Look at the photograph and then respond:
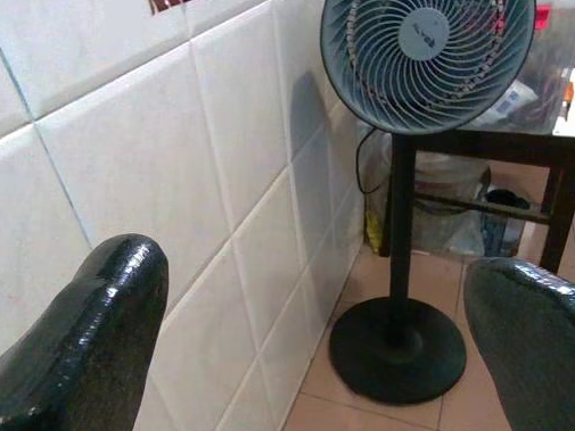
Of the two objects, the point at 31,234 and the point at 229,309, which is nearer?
the point at 31,234

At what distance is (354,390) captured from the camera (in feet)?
2.904

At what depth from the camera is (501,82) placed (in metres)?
0.549

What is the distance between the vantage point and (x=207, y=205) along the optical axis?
0.504 meters

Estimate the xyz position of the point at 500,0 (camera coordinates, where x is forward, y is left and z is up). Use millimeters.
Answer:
(524, -236, 238)

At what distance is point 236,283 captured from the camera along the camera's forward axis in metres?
0.588

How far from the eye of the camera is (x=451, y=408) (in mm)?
846

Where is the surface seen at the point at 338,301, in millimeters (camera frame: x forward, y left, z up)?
(1073, -119, -200)

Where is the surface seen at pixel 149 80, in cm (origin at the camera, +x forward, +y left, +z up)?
(39.6, 11.5, 11.3)

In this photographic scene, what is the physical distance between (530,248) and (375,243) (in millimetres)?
381

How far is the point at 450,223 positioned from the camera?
1.112m

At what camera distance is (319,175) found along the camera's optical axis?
2.711 feet

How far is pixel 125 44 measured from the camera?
367 mm

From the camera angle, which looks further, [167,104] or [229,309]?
[229,309]

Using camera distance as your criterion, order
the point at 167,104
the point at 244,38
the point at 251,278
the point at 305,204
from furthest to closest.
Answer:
the point at 305,204
the point at 251,278
the point at 244,38
the point at 167,104

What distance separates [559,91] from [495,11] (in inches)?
14.11

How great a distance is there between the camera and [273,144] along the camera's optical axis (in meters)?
0.640

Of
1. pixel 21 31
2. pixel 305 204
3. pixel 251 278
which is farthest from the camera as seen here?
pixel 305 204

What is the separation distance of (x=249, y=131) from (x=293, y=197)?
180 mm

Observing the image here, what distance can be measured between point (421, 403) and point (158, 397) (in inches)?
22.53

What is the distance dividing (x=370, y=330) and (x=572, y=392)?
0.943 metres

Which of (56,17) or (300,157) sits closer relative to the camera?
(56,17)

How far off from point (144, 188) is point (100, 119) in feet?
0.241
